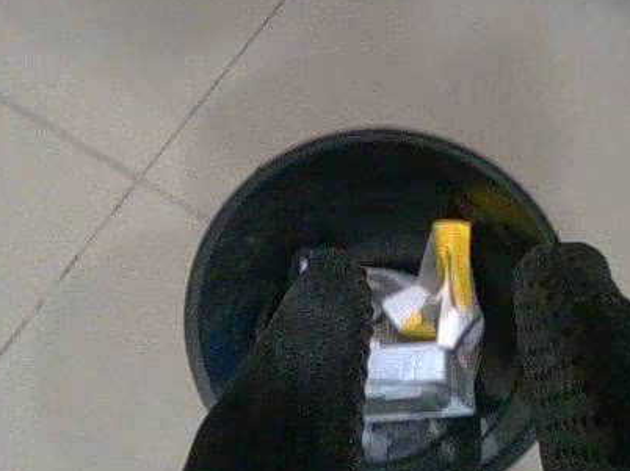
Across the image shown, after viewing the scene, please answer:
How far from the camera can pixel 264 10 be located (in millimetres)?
773

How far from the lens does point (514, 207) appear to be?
1.444 feet

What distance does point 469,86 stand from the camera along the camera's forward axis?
2.381ft

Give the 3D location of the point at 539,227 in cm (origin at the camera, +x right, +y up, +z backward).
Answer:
(15.5, 0.5, -42.2)

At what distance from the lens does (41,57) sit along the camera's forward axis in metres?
0.772

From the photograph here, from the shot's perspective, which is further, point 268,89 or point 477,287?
point 268,89

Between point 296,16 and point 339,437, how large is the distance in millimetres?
757

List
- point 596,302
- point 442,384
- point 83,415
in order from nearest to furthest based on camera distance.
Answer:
point 596,302 < point 442,384 < point 83,415

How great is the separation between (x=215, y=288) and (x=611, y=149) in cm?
48.9

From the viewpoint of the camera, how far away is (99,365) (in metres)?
0.659

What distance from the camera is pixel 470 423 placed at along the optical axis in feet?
1.658

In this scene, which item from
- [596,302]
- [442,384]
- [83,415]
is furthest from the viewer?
[83,415]

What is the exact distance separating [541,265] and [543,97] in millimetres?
688

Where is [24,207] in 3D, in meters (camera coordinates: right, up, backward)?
(-0.309, 0.031, -0.716)

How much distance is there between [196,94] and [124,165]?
0.114 m

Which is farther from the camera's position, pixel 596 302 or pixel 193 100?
pixel 193 100

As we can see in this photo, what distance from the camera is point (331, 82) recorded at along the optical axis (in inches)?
29.09

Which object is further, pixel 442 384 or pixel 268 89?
pixel 268 89

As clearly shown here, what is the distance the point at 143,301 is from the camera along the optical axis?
67.6 centimetres

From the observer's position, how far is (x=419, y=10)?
76.1cm

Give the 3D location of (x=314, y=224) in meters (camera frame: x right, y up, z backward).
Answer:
(0.000, 0.010, -0.539)

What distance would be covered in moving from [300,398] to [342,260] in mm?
36

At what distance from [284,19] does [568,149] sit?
14.56 inches
